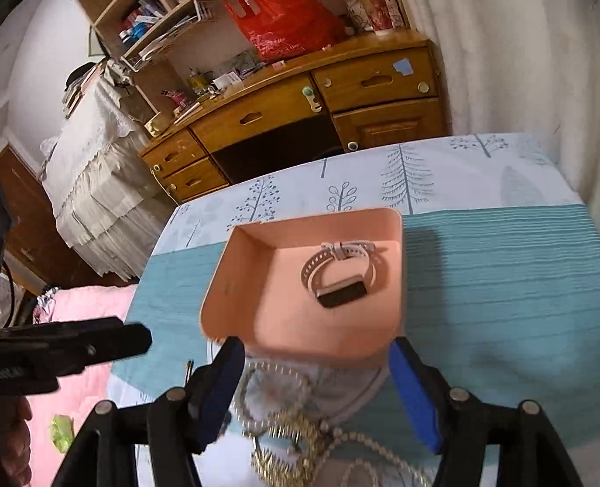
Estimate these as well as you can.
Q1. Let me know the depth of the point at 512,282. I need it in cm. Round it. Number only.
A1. 17

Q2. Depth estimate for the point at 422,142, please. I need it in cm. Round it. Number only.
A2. 32

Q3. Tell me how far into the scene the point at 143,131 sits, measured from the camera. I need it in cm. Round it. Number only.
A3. 109

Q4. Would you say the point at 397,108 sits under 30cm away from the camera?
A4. Nope

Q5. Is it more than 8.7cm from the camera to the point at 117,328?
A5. Yep

